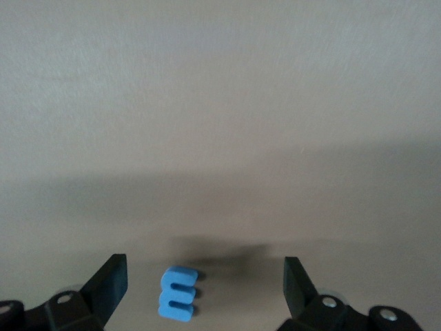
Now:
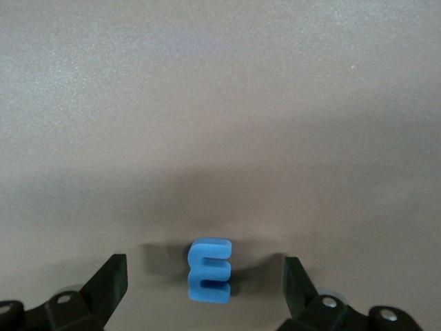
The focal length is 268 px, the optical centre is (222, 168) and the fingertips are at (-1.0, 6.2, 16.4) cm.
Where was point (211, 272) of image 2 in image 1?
[178, 295]
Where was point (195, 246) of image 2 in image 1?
[168, 272]
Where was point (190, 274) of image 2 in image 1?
[161, 294]
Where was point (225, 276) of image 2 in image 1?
[189, 300]
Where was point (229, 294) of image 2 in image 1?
[191, 315]
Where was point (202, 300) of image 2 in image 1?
[168, 316]
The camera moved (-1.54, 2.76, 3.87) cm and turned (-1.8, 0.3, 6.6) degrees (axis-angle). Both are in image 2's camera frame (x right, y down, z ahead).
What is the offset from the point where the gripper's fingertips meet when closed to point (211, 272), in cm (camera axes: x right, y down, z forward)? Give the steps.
In image 1: (178, 295)
Lens distortion: small
With the camera's turn undone = (178, 295) rotated by (1.8, -0.3, -6.6) degrees = (191, 289)
Shift in x = 191 − 211 = -20 px
Pixels from centre = 191 − 222 = -31 px
Depth = (focal length × move right − pixels from centre × move ahead) / shift = (268 × (-1.54) − (-31) × 3.87) / (-20) = (-412.72 − (-119.97)) / (-20) = -292.75 / (-20) = 14.6 cm
Right of the camera = (x − centre x) × depth / focal length = (211 − 222) × 14.6 / 268 = -0.6 cm
Down from the camera = (y − centre y) × depth / focal length = (272 − 168) × 14.6 / 268 = 5.7 cm
From the fingertips = (right, down, depth) − fingertips = (-0.6, 5.7, 14.6) − (-1.0, 6.2, 16.4) = (0.4, -0.5, -1.8) cm
Between the fingers? yes
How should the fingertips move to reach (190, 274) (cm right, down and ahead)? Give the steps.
In image 1: (161, 294)
Lens distortion: small, but the shift is too small to rely on once the turn is undone
Depth by eye ≈ 14.9 cm
Right of the camera = (x − centre x) × depth / focal length = (190 − 222) × 14.9 / 268 = -1.8 cm
Down from the camera = (y − centre y) × depth / focal length = (274 − 168) × 14.9 / 268 = 5.9 cm
From the fingertips = (right, down, depth) − fingertips = (-1.8, 5.9, 14.9) − (-1.0, 6.2, 16.4) = (-0.8, -0.3, -1.5) cm
Between the fingers? yes
